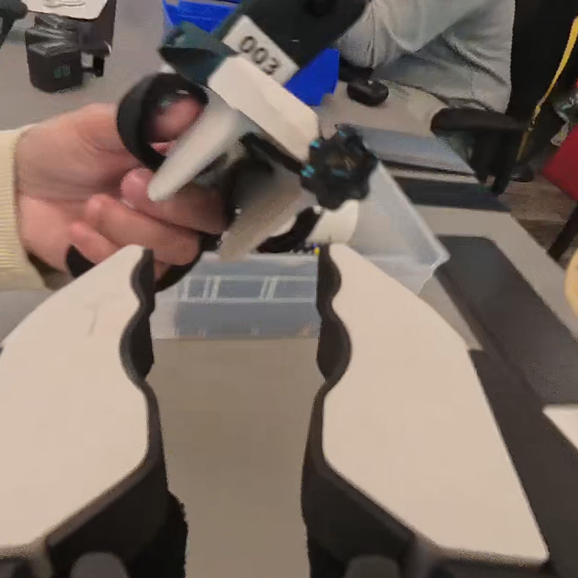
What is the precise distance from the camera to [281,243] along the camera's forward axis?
514 millimetres

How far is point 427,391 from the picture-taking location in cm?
8.6

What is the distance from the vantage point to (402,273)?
43.7cm

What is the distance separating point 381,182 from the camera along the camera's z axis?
1.746 ft

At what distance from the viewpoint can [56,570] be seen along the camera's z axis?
6.1 centimetres
